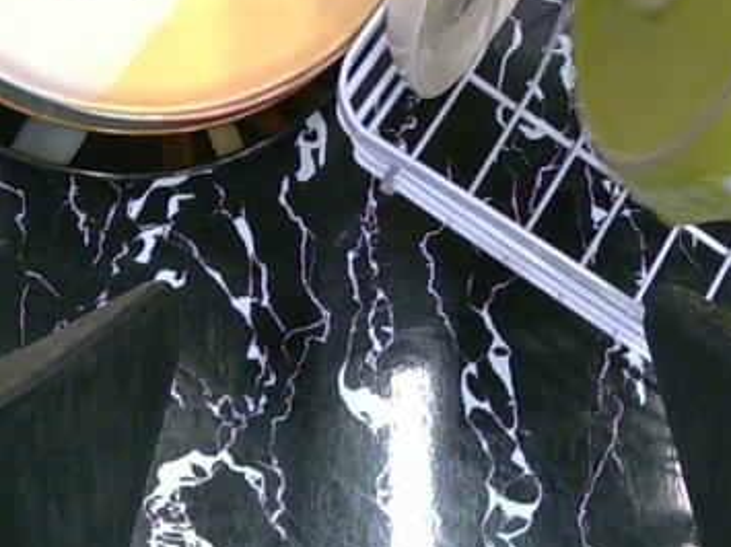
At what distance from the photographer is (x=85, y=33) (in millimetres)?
296

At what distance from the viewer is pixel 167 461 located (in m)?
0.342

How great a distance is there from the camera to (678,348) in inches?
5.22

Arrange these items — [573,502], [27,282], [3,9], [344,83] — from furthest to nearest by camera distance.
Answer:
[573,502], [27,282], [3,9], [344,83]

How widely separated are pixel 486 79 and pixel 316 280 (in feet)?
0.414

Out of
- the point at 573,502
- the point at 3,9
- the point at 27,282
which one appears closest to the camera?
the point at 3,9

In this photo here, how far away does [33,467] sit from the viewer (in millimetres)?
97

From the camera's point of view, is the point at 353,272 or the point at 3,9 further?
the point at 353,272

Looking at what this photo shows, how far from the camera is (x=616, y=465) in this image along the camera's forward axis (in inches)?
14.51

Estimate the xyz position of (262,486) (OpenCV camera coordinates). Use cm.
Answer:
(-4.2, 8.8, 34.6)

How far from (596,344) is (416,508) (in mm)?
111

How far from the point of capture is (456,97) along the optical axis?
1.224ft

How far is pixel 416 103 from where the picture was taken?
1.222ft

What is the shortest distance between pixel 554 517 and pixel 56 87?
272 mm

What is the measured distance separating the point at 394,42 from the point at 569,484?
0.217 meters

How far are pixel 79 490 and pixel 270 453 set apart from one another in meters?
0.243

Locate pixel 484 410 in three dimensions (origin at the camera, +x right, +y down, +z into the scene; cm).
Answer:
(5.4, 6.1, 36.3)

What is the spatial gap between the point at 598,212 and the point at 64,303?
0.792ft

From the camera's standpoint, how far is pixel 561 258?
249mm

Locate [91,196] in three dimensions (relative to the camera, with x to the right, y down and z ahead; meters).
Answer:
(-0.115, -0.033, 0.347)

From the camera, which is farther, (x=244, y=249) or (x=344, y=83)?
(x=244, y=249)

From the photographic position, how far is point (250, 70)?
304mm
